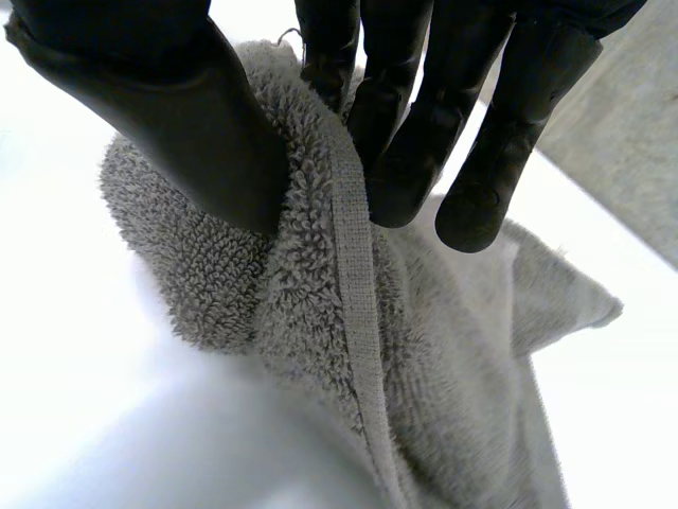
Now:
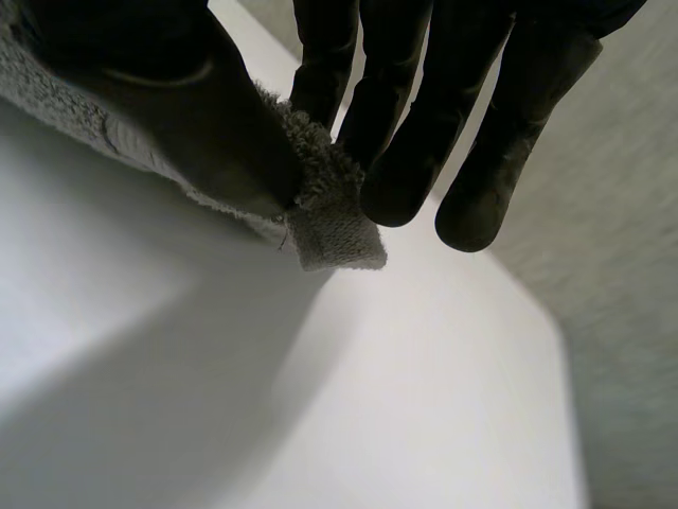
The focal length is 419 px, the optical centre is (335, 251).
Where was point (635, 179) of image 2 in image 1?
out of view
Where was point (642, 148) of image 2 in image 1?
out of view
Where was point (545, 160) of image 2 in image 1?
out of view
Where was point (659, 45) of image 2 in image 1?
out of view
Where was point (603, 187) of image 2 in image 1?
out of view
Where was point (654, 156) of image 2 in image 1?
out of view
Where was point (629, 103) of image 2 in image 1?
out of view
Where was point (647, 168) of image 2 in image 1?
out of view
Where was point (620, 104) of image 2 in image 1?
out of view
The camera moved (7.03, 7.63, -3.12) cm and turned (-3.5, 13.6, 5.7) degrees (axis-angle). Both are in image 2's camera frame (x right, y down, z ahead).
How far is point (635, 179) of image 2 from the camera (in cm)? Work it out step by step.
Same point in image 1: out of view, so can't triangulate
Depth ≈ 57.7 cm
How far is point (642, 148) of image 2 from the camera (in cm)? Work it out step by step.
Same point in image 1: out of view, so can't triangulate
Depth ≈ 56.2 cm
